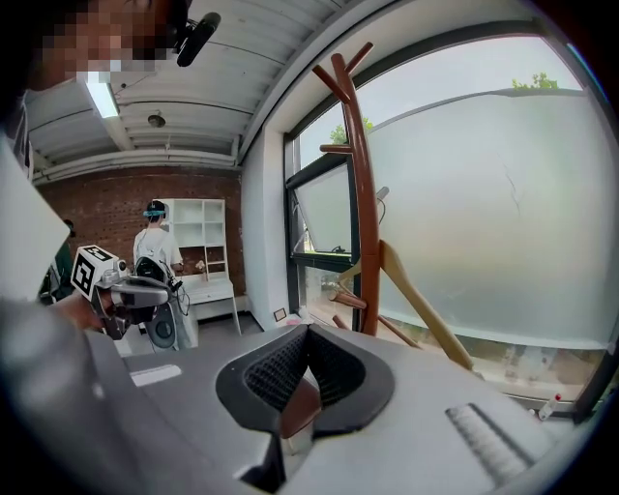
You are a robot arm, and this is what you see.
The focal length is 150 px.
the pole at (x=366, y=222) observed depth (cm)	23
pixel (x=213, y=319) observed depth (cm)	200
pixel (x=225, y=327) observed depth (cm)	189
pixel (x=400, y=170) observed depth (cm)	70
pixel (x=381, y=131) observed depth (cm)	74
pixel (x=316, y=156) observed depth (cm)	132
